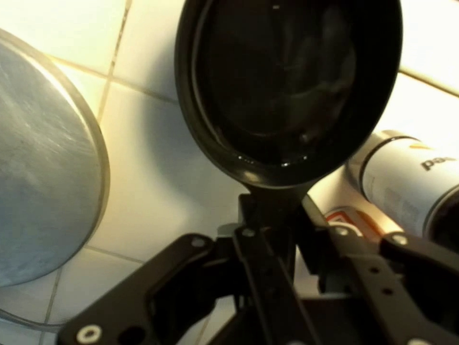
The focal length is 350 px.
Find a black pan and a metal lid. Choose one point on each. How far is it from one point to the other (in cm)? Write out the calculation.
Black pan: at (288, 91), depth: about 16.7 cm
Metal lid: at (24, 144), depth: about 18.0 cm
Gap in the image plane: about 13.5 cm
Depth gap = 18.0 - 16.7 = 1.3 cm
Straight-line distance = sqrt(gap in the image plane^2 + depth gap^2) = sqrt(13.5^2 + 1.3^2) = 13.6 cm
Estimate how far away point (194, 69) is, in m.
0.15
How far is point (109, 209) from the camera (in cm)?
22.4
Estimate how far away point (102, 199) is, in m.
0.20
